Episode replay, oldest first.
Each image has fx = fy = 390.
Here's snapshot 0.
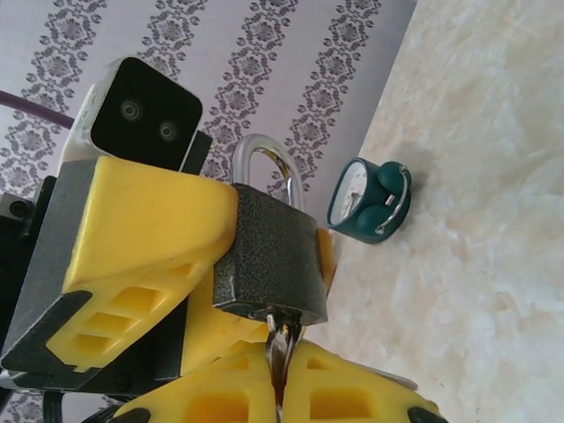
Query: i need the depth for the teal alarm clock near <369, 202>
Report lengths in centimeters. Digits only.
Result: 39.7
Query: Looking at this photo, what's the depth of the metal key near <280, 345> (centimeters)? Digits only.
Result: 8.6
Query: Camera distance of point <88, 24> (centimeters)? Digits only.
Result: 59.0
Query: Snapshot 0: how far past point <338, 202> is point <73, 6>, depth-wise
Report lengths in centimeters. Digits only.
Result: 13.3
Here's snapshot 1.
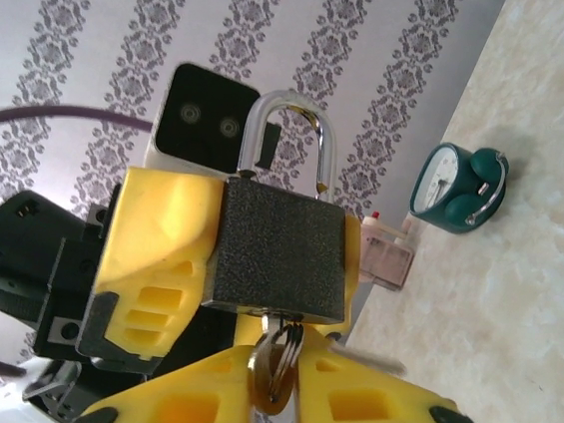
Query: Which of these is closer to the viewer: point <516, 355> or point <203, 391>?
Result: point <203, 391>
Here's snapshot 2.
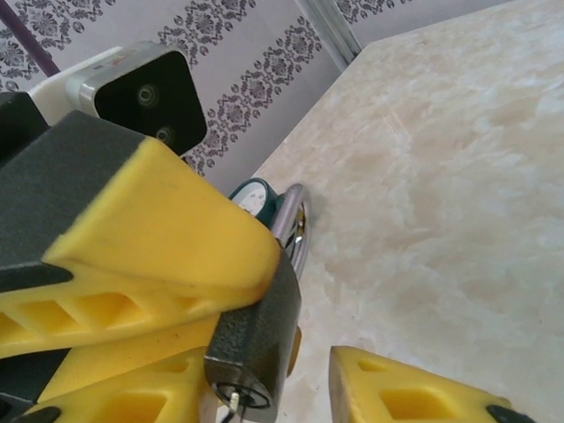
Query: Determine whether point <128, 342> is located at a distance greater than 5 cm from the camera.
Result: Yes.
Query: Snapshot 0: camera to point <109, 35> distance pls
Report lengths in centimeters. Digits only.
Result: 59.7
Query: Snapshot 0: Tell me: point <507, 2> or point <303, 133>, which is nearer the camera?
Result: point <507, 2>
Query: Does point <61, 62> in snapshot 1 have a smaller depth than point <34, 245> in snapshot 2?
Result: No.
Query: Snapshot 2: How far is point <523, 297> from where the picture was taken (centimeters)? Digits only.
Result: 23.2
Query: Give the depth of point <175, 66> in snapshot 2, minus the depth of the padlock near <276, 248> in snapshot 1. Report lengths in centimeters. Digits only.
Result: 6.2
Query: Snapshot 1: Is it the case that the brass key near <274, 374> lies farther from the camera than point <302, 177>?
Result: No.
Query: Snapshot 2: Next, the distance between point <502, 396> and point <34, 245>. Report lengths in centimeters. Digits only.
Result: 22.9
